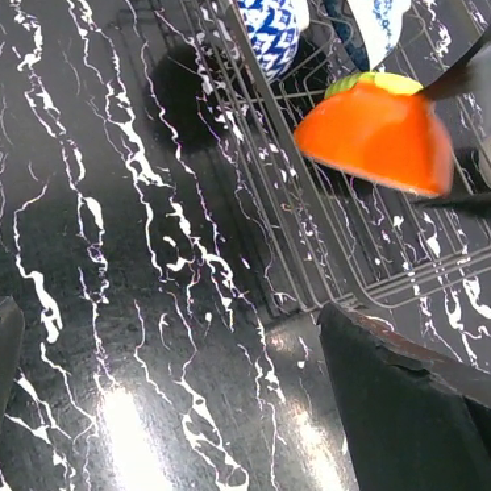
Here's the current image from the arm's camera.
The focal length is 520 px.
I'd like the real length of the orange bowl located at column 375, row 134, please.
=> 9.6 cm
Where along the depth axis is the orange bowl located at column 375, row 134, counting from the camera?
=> 32.3 cm
